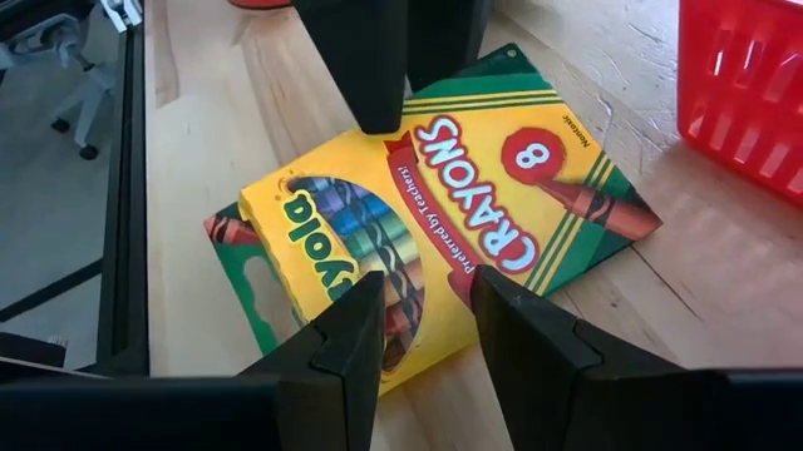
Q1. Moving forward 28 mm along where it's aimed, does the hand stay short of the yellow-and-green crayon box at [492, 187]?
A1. no

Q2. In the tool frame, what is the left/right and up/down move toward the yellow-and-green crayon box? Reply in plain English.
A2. Along its own axes, the gripper should go toward the yellow-and-green crayon box by 15 mm to the right and 25 mm up.

